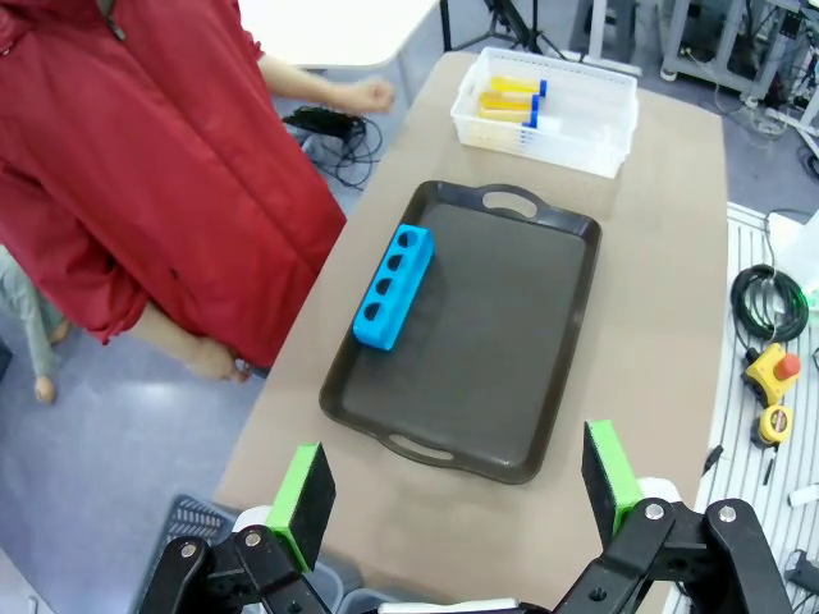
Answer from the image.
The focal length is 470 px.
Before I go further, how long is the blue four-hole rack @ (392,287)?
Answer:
6.9 in
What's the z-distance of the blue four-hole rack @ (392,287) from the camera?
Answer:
24.0 in
